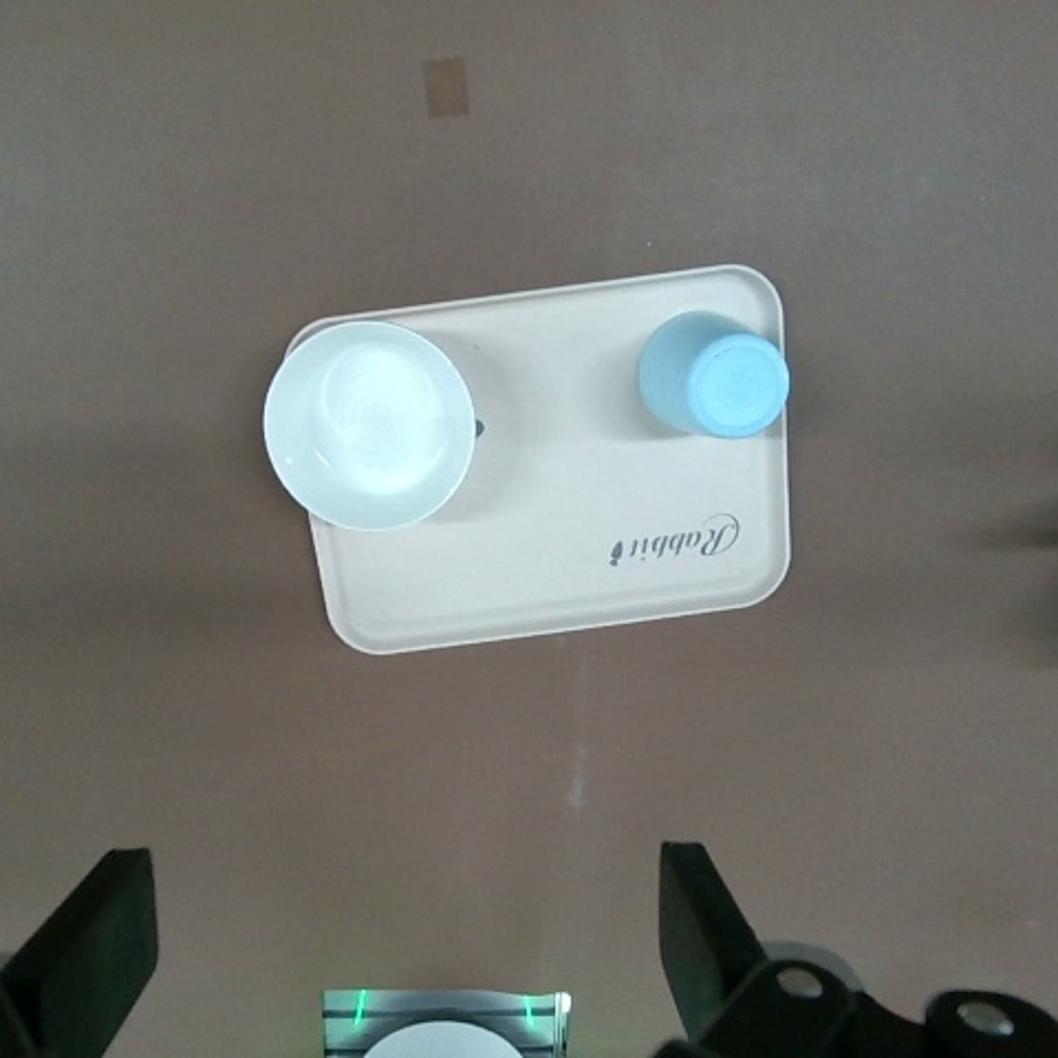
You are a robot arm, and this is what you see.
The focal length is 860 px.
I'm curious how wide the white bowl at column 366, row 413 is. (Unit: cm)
11.9 cm.
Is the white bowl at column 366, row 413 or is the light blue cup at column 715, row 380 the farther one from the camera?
The white bowl.
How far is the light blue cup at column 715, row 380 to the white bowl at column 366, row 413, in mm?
204 mm.
